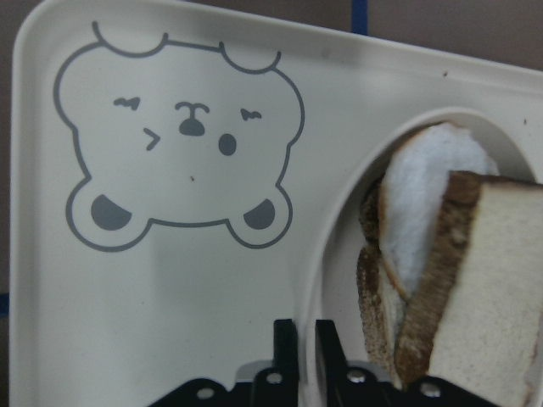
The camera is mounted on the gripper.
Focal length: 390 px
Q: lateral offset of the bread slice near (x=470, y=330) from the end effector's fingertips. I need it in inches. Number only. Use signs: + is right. +2.9
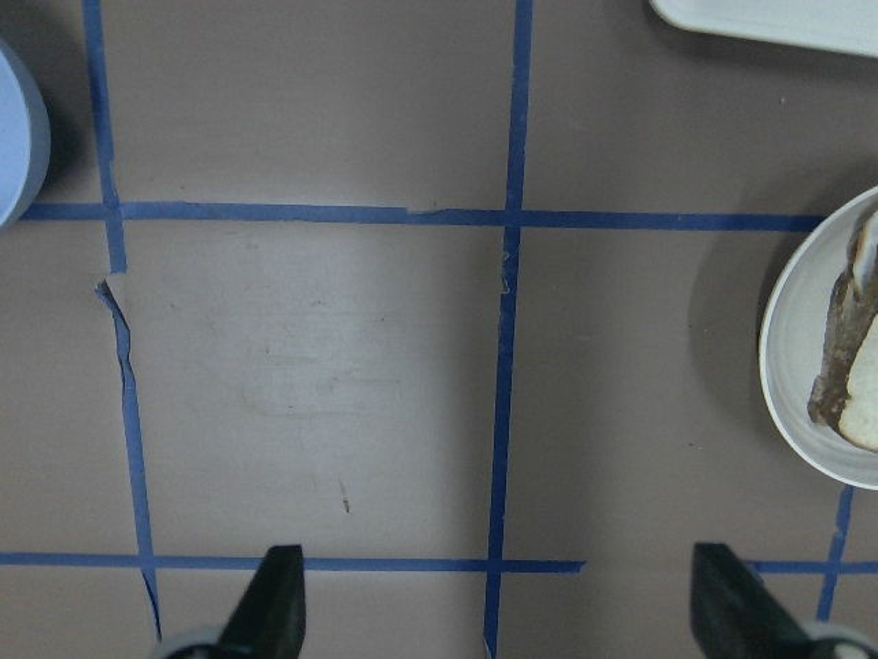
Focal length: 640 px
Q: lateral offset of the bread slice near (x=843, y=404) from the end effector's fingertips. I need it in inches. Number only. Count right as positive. +9.4
